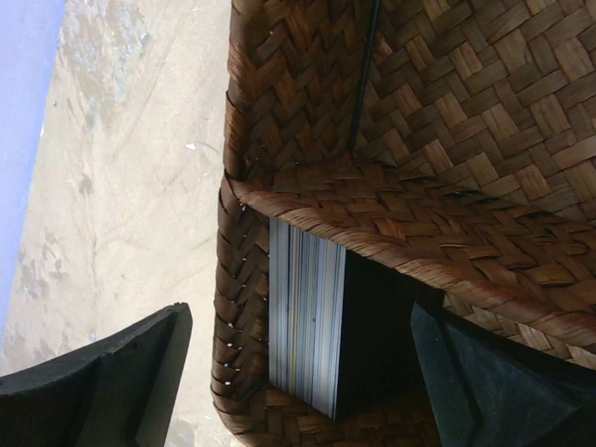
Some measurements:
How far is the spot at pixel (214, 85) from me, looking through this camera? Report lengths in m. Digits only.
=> 0.218
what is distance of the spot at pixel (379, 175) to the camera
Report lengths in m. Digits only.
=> 0.149
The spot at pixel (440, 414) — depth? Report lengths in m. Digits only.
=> 0.118
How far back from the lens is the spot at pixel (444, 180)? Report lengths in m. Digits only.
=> 0.154
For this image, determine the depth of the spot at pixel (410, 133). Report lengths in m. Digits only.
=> 0.157
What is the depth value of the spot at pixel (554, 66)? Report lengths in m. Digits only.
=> 0.126
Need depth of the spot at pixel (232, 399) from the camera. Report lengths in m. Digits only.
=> 0.152
